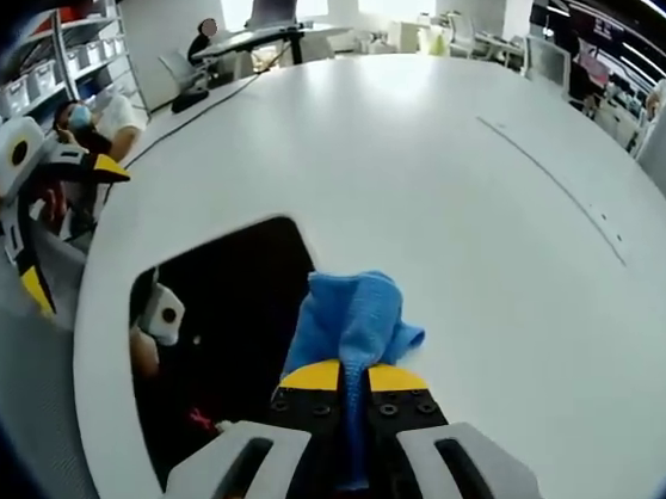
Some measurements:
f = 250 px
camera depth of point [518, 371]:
4.5 in
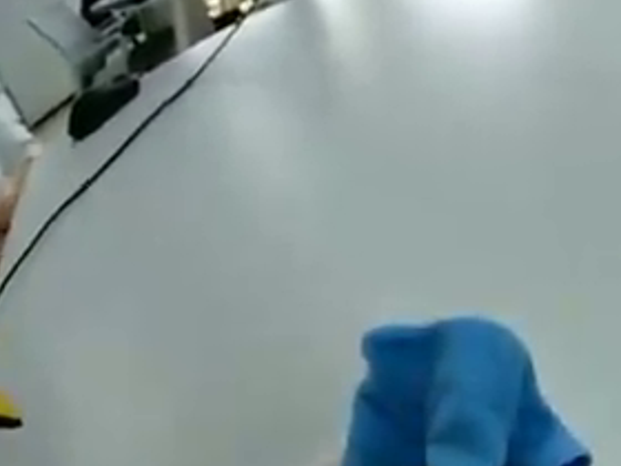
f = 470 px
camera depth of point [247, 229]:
9.7 in
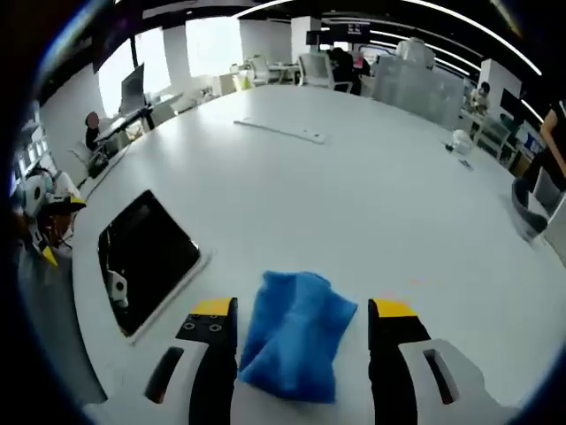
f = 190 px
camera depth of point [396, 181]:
11.3 in
